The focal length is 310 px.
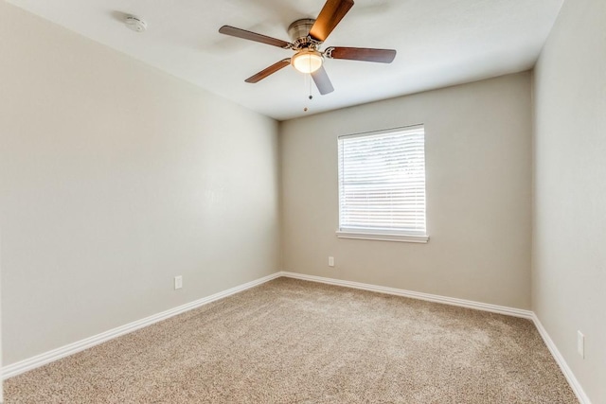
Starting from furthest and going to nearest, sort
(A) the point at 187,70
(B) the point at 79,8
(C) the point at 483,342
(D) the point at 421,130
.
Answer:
1. (D) the point at 421,130
2. (A) the point at 187,70
3. (C) the point at 483,342
4. (B) the point at 79,8

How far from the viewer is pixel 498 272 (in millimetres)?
3045

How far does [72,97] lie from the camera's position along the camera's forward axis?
230 centimetres

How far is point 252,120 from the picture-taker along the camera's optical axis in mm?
4043

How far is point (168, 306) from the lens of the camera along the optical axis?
299 cm

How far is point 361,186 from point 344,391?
8.24 feet

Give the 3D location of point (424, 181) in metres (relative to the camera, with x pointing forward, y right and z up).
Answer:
(3.44, 1.37, 0.23)

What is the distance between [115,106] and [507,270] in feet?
12.8

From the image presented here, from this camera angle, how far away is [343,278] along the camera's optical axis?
4.00 meters

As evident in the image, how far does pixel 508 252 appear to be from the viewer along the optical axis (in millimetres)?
2990

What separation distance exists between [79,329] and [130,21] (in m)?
2.30

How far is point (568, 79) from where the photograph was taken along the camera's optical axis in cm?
195

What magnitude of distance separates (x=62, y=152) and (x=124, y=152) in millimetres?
456

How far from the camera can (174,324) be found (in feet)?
9.22

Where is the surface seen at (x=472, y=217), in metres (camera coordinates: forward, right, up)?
(3.18, 1.76, -0.16)

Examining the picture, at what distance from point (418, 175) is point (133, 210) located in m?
2.94

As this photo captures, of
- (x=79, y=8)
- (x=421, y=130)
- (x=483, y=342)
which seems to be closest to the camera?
(x=79, y=8)

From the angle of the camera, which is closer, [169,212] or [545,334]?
[545,334]

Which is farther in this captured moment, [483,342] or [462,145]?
[462,145]

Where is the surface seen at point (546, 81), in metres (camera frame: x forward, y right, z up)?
(2.42, 1.93, 0.95)

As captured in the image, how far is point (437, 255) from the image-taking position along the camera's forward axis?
11.0 ft

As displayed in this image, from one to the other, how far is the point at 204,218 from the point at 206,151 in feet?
2.41
